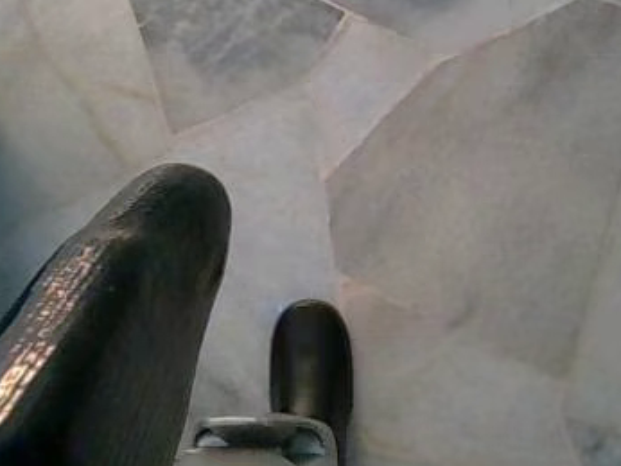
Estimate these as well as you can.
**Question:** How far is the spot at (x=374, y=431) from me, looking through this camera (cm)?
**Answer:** Somewhere near 64.2 centimeters.

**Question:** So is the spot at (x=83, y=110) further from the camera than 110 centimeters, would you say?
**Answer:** no

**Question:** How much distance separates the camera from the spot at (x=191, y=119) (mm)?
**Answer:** That's 676 millimeters.

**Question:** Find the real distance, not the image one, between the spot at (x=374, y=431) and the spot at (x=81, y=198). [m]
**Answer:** Roughly 0.338 meters.

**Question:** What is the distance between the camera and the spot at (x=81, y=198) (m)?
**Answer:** Roughly 0.684 meters.

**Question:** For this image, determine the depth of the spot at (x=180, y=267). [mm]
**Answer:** 85 millimeters.

